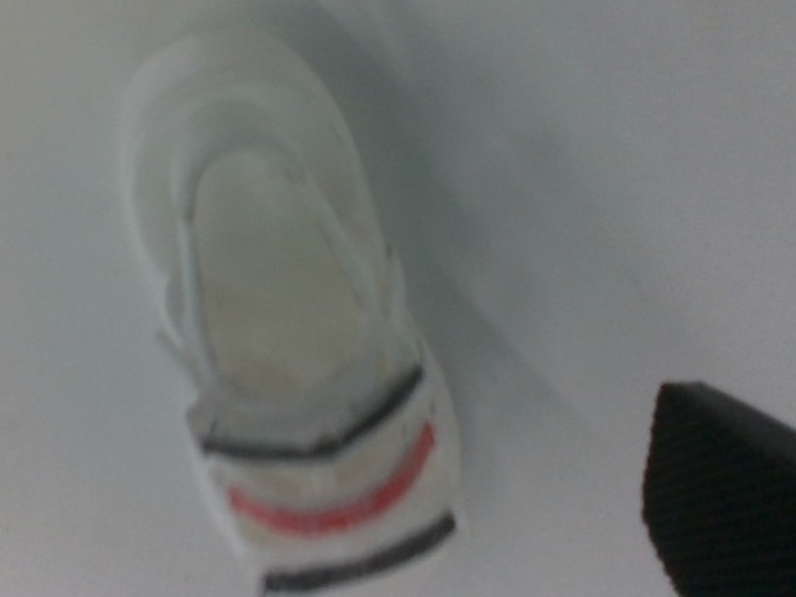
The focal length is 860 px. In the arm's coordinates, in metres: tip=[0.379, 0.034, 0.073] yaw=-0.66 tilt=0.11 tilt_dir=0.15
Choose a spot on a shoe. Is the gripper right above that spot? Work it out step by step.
Shoe: pixel (291, 390)
Spot straight below the gripper: (270, 303)
Error right in the picture ≈ 0.003 m
Error up in the picture ≈ -0.019 m
Picture right, in the arm's axes = (cos(yaw), sin(yaw)) = (cos(-0.66), sin(-0.66)) = (0.790, -0.613)
Picture up, in the arm's axes = (-sin(yaw), cos(yaw)) = (0.613, 0.790)
Move = error right × picture right + error up × picture up = 0.003 × (0.790, -0.613) + (-0.019) × (0.613, 0.790) = (-0.009, -0.017) m
Target = tip + move = (0.379, 0.034) + (-0.009, -0.017) = (0.370, 0.017) m
Distance to move = √((-0.009)² + (-0.017)²) = 0.019 m
Lined up (within 0.02 m)? 0.019 < 0.02, so yes
